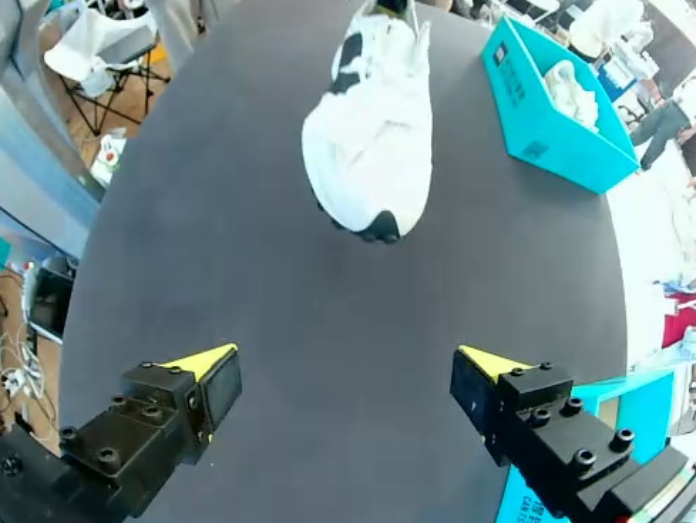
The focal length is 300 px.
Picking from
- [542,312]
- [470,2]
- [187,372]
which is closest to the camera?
[187,372]

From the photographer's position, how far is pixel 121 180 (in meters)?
0.345

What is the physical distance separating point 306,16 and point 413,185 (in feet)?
2.043

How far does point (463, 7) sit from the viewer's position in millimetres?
1686

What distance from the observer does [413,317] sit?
35.8 centimetres

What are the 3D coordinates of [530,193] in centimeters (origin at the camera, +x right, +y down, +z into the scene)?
(32.5, -11.7, 45.3)

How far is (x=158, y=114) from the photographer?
386mm

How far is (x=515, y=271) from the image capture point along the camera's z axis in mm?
400

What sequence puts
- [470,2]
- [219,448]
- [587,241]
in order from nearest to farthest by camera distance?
[219,448]
[587,241]
[470,2]

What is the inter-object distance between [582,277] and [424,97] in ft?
1.472

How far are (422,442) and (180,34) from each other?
1305 millimetres

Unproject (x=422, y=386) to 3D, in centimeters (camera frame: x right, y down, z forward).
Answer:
(8.9, 15.2, 33.3)

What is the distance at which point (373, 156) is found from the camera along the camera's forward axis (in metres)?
0.203

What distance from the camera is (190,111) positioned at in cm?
39.6

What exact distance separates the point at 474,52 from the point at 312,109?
0.504 meters

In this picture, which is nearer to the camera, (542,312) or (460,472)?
(460,472)

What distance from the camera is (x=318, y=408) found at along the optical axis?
309mm

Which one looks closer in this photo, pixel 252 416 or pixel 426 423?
pixel 252 416

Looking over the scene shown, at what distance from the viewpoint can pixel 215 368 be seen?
91 mm

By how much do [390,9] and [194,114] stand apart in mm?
342

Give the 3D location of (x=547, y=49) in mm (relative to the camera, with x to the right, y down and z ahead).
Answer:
(519, -536, 496)

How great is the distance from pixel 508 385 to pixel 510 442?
0.018 metres
